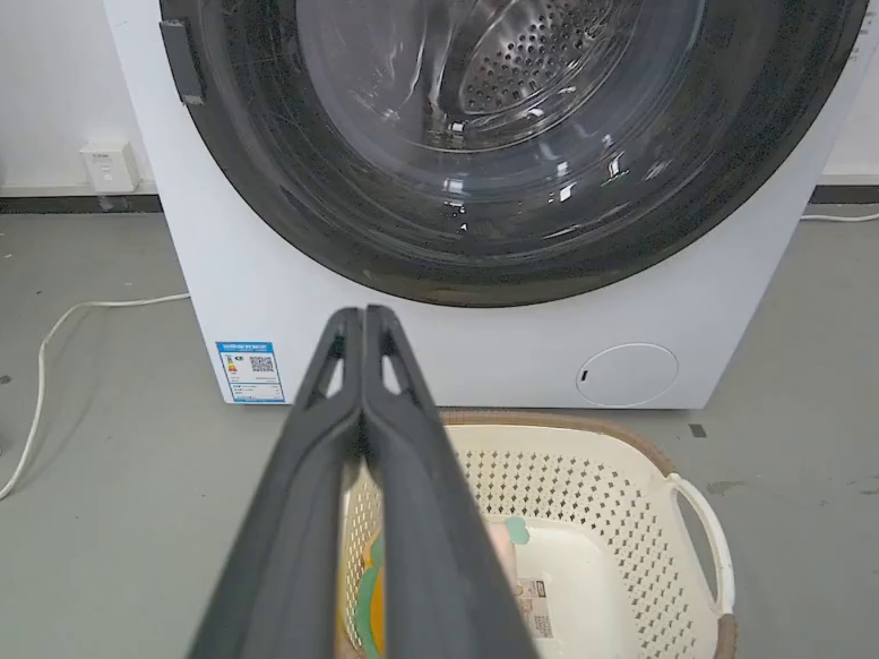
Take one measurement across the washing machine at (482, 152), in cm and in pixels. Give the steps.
True size ≈ 59.6 cm
Endpoints: (141, 152), (828, 152)
Size in the image = 828 − 141 = 687 px
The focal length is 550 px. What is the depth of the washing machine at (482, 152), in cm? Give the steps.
Depth = focal length × true size ÷ size in the image = 550 × 59.6 ÷ 687 = 47.7 cm
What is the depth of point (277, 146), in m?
0.46
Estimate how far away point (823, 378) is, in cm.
73.6
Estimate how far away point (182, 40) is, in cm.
39.7
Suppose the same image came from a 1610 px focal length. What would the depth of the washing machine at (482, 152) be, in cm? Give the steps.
Depth = focal length × true size ÷ size in the image = 1610 × 59.6 ÷ 687 = 139.7 cm
